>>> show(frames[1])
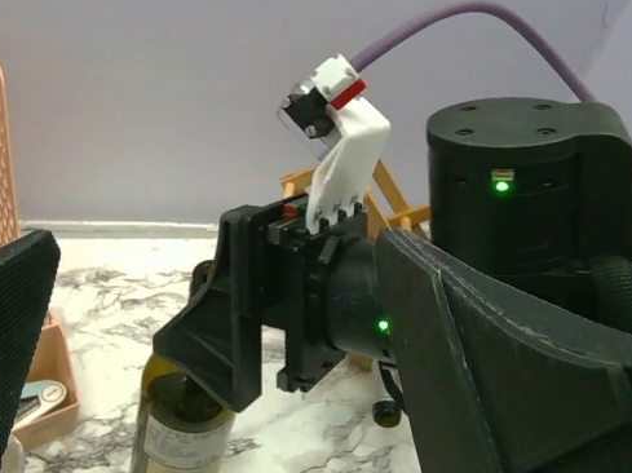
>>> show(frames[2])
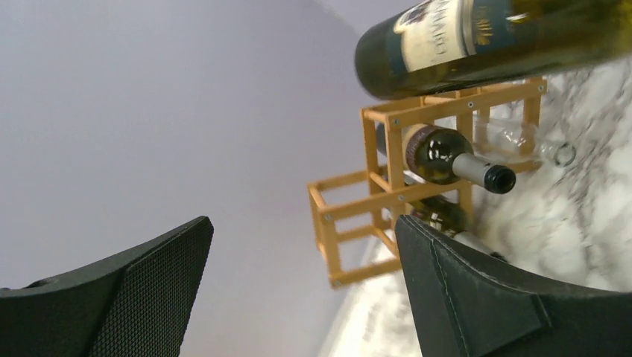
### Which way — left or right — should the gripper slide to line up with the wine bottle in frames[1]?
left

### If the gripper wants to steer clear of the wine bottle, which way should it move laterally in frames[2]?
left

